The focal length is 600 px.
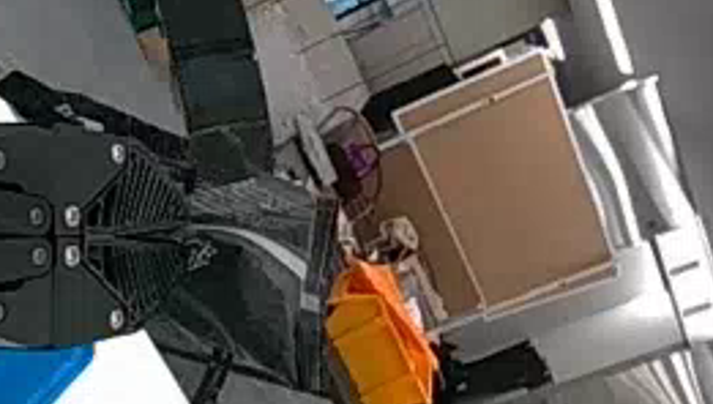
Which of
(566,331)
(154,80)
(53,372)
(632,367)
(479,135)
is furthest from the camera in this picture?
(566,331)

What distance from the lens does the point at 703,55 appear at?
3.56 m

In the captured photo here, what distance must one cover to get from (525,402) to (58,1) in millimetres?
4164

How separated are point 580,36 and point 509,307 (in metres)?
3.32

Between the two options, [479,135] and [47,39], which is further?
[479,135]

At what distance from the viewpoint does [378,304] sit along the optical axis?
134.6 centimetres

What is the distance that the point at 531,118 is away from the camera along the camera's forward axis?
3402mm

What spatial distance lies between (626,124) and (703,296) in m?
1.40

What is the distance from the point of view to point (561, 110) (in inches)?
132.95

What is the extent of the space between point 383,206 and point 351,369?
7.284 feet

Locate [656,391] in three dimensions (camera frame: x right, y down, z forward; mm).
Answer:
(2431, 1538, 4626)

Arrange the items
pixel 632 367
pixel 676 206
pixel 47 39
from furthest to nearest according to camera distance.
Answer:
pixel 632 367 → pixel 676 206 → pixel 47 39

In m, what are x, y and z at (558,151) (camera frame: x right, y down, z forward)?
(1.176, -0.291, 3.426)

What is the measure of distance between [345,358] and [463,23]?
4958 millimetres

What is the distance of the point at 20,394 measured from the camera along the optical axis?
1.525ft

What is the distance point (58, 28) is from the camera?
2385mm

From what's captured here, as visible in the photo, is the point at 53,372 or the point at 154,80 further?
the point at 154,80

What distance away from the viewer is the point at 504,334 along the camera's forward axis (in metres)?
5.33

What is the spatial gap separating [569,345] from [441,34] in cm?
312.7

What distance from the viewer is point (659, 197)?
402.1cm

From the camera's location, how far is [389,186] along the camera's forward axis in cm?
355.9

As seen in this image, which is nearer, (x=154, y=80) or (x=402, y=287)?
(x=402, y=287)

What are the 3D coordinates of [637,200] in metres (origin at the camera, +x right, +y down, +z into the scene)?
(1.951, -0.008, 4.044)
